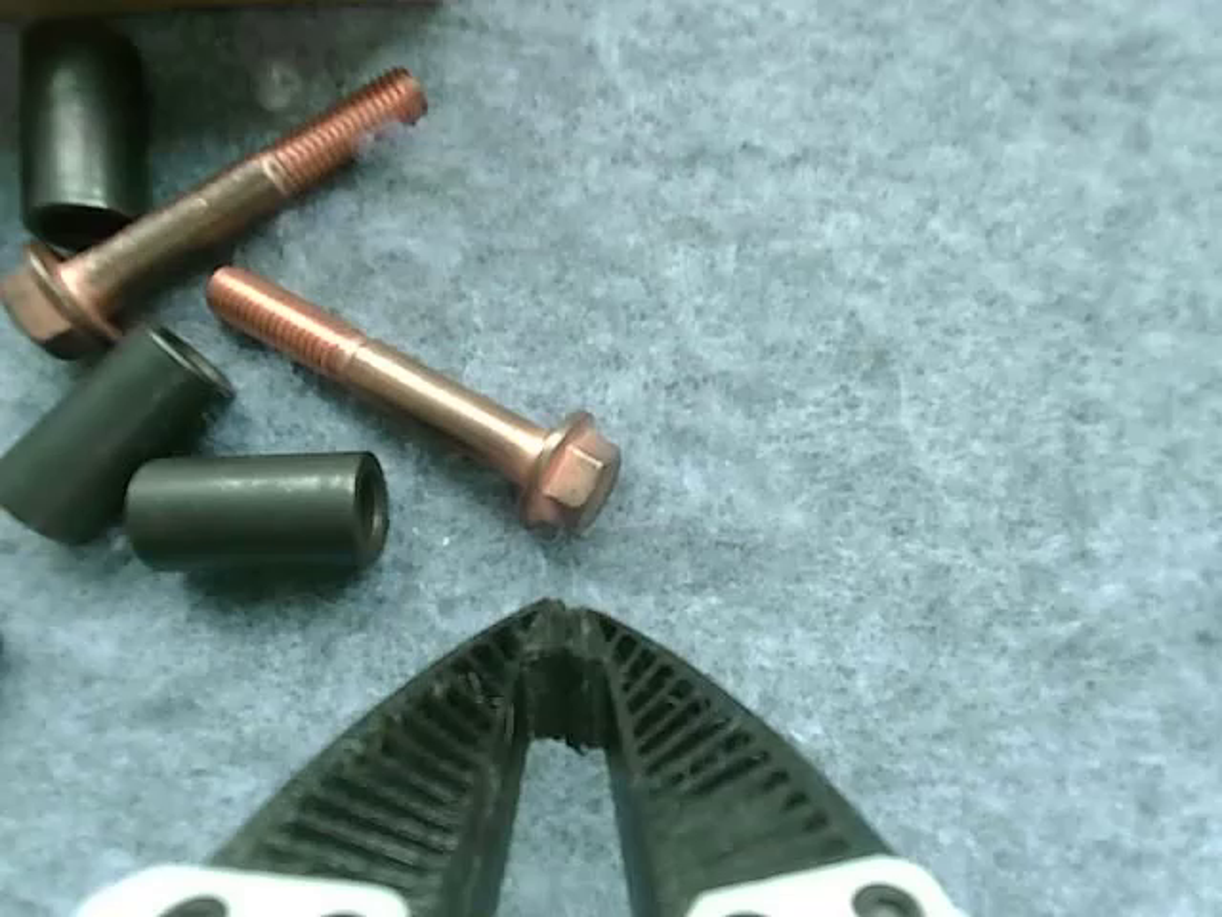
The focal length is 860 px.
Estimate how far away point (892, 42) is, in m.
0.153
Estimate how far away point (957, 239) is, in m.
0.147
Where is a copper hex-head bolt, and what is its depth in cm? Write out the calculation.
Pixel: (62, 300)
Opposite edges: (16, 320), (355, 156)
Apparent size = √((355 - 16)² + (320 - 156)²) = 377 px
Real size ≈ 5.8 cm
Distance from the camera = focal length · real size / apparent size = 860 · 5.8 / 377 = 13.2 cm
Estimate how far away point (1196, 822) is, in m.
0.132
